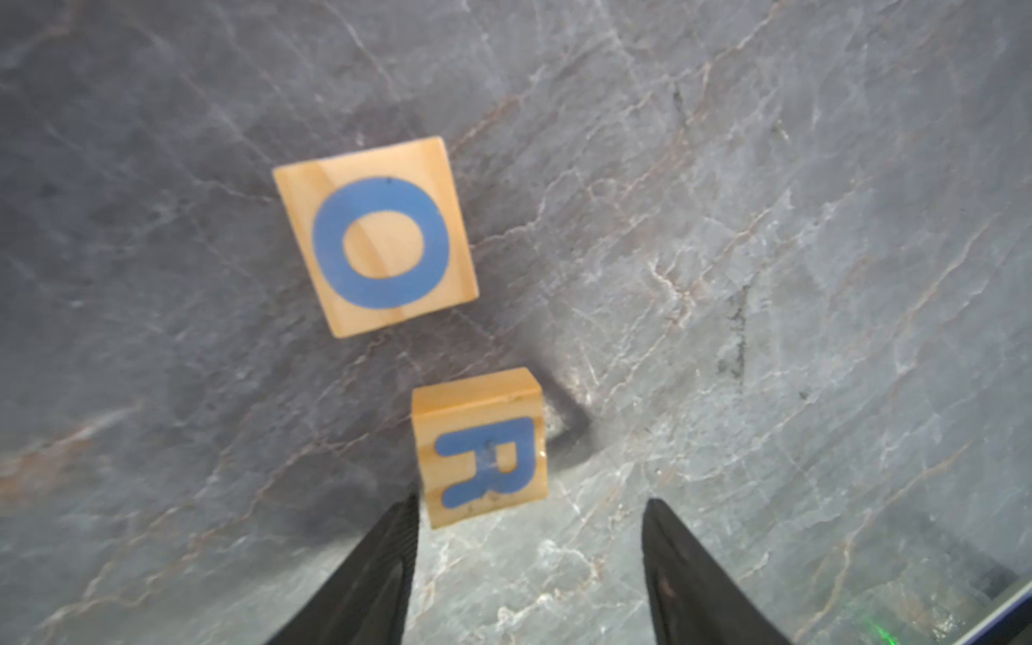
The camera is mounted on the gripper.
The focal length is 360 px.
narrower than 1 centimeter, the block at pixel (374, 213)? No
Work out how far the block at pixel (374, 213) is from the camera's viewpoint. 6.7 centimeters
